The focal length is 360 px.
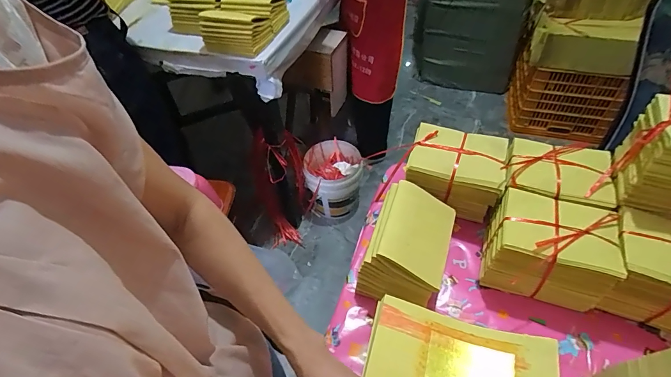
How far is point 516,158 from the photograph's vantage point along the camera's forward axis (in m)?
0.645

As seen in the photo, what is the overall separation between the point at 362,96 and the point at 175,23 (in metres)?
0.800

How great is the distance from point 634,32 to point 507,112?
623 mm

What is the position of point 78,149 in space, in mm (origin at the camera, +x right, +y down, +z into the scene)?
(-148, -23, 209)

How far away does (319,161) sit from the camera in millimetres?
1571

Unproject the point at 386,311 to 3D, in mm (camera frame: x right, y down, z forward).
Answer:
(71, 172, 509)

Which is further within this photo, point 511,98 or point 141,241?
point 511,98

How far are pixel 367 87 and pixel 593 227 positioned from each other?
1.217 metres

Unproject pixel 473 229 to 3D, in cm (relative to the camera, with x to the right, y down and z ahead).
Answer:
(26.4, 7.8, 69.6)

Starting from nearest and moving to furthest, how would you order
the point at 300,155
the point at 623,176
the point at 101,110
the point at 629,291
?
the point at 101,110 → the point at 629,291 → the point at 623,176 → the point at 300,155

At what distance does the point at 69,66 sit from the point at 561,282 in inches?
24.87

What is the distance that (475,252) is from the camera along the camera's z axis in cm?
66.3

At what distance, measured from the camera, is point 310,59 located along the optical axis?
4.674 ft

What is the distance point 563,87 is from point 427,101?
2.226ft

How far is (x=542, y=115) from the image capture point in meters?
1.717

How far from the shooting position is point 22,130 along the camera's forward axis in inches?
7.45

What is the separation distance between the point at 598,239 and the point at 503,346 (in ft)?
0.695

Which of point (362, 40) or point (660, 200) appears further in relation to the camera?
point (362, 40)

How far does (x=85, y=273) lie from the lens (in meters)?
0.200

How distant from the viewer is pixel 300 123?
2.515 m

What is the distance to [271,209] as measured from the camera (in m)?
1.678

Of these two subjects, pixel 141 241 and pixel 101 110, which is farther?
pixel 141 241

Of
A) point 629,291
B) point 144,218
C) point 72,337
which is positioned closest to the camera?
point 72,337
